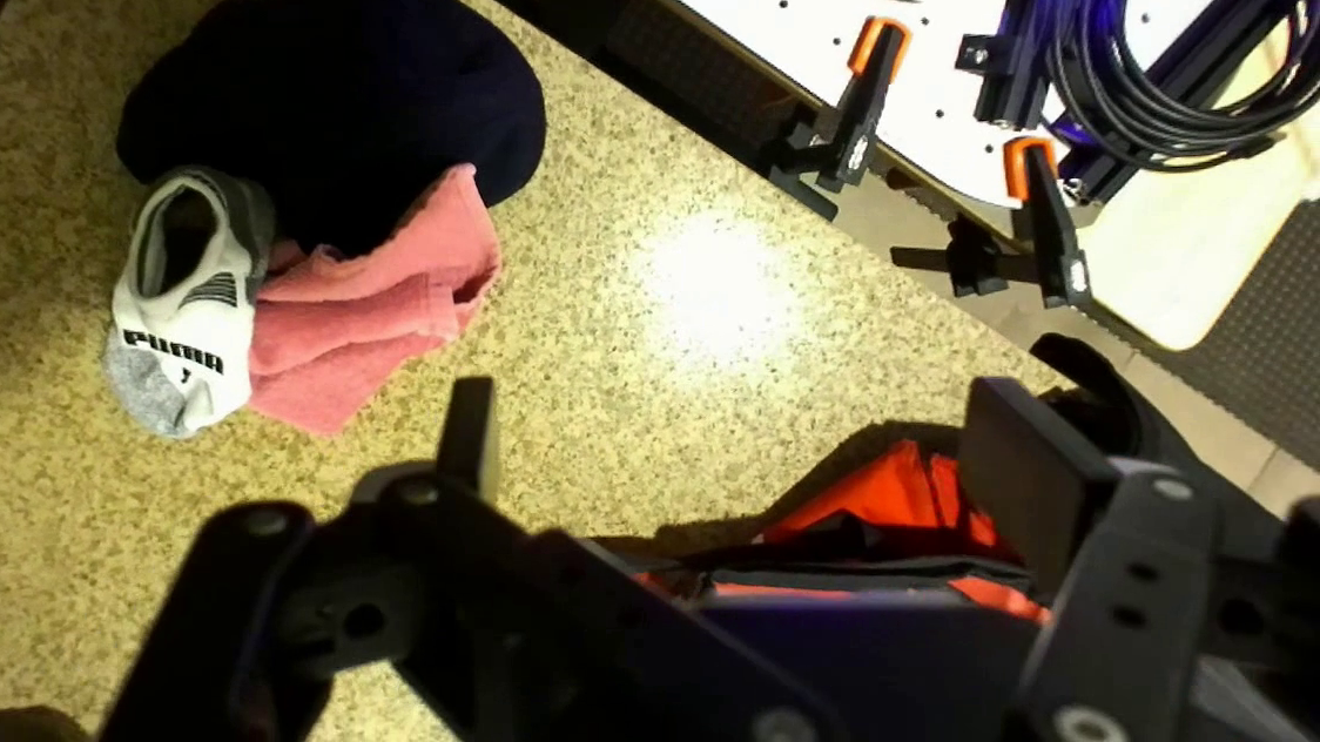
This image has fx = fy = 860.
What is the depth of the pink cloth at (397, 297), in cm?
47.6
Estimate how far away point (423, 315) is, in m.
0.47
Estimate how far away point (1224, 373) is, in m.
1.39
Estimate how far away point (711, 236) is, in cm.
52.7
